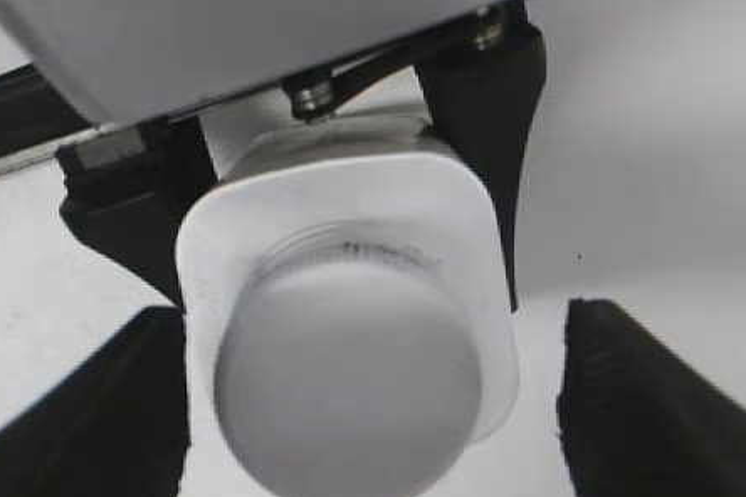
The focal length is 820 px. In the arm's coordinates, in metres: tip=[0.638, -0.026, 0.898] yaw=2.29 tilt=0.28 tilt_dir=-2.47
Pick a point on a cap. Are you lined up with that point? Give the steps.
Cap: at (351, 402)
Going straight down, the gripper lands at: (378, 366)
Error right in the picture ≈ -0.003 m
Error up in the picture ≈ -0.004 m
Picture right, in the arm's axes = (cos(yaw), sin(yaw)) = (cos(2.29), sin(2.29)) = (-0.659, 0.752)
Picture up, in the arm's axes = (-sin(yaw), cos(yaw)) = (-0.752, -0.659)
Move = error right * picture right + error up * picture up = -0.003 * (-0.659, 0.752) + (-0.004) * (-0.752, -0.659) = (0.005, 0.000) m
Target = tip + move = (0.638, -0.026) + (0.005, 0.000) = (0.643, -0.026) m
Length of the move = sqrt(0.005^2 + 0.000^2) = 0.005 m
Lined up (within 0.02 m)? 0.005 < 0.02, so yes
